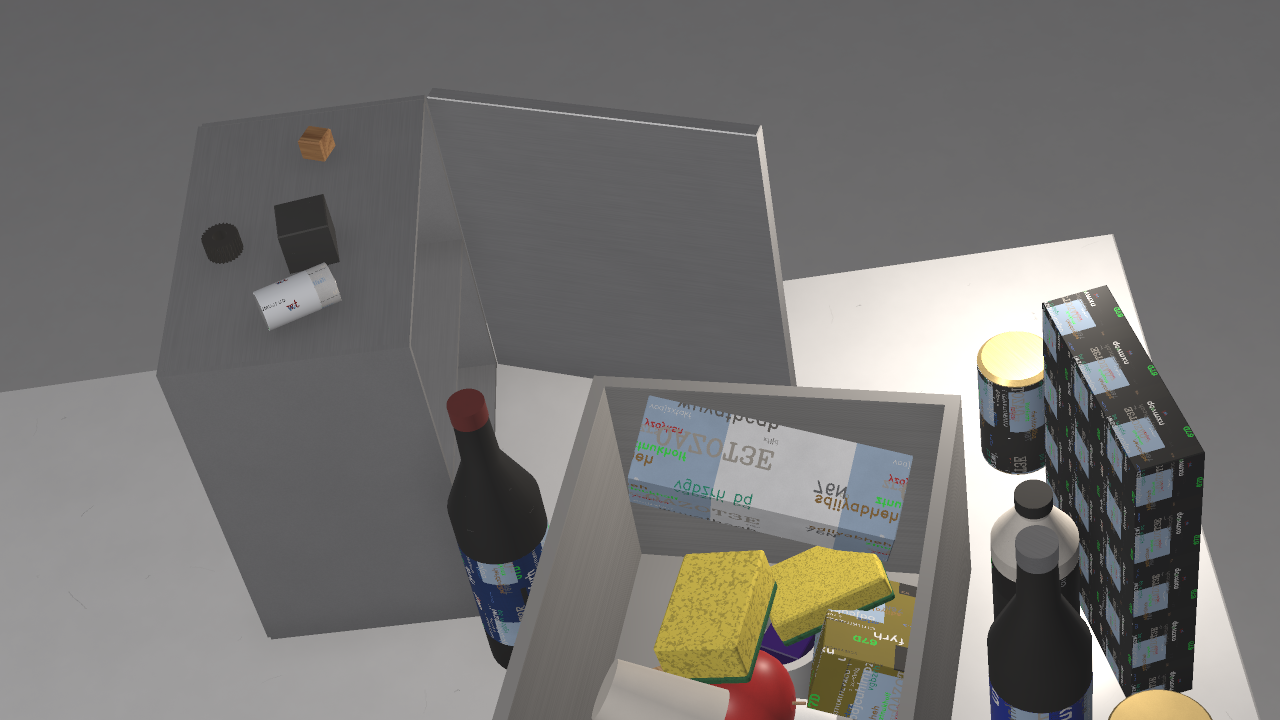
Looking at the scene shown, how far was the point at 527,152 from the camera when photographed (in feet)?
6.440

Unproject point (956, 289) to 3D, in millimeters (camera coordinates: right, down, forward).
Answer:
(304, -68, 2178)

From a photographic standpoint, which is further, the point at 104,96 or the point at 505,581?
the point at 104,96

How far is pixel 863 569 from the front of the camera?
5.840 ft

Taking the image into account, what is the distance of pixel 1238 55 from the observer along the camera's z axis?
3.711m

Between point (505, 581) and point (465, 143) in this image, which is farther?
point (465, 143)

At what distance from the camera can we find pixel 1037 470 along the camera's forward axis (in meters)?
2.001

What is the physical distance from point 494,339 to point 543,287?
0.105 metres

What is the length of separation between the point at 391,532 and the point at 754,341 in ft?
1.245

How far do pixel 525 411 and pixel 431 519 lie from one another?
11.02 inches

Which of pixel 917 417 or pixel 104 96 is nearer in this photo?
pixel 917 417

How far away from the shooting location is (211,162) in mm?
1934

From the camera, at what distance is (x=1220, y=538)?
3033 millimetres

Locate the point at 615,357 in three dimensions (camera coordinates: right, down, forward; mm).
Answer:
(-23, -2, 2125)

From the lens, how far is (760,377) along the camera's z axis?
2076mm

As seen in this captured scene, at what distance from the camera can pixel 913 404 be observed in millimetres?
1788

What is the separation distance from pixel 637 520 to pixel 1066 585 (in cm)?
38.2
